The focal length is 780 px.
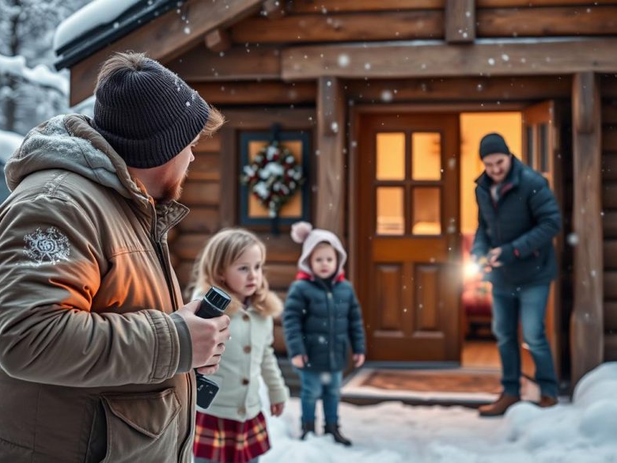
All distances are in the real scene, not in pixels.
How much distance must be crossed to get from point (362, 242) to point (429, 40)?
6.70 feet

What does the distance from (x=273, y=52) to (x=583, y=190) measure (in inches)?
108

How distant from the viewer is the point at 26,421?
5.42 feet

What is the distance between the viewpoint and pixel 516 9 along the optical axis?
615 centimetres

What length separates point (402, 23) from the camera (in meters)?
6.28

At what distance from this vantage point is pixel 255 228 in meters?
7.06

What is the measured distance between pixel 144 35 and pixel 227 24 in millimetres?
662

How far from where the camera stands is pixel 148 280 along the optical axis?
1831 mm

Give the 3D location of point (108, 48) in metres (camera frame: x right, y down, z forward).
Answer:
(-1.58, -1.45, 6.20)

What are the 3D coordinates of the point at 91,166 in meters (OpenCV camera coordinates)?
(-0.49, -0.15, 1.75)

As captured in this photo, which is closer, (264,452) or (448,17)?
(264,452)

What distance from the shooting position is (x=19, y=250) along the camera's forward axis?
5.06ft

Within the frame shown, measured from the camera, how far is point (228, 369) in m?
3.55

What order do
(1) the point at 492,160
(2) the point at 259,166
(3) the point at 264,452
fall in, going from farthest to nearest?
1. (2) the point at 259,166
2. (1) the point at 492,160
3. (3) the point at 264,452

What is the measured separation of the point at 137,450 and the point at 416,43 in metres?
5.04

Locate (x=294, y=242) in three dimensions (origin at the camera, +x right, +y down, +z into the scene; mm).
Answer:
(-122, 98, 6903)

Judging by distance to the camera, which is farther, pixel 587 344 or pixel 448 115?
pixel 448 115

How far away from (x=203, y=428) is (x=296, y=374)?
3.33 meters

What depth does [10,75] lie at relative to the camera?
10858mm

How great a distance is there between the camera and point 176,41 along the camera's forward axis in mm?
6112

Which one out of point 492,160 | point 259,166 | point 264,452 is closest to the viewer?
point 264,452

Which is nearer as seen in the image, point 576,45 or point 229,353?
point 229,353

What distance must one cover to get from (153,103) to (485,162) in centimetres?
420
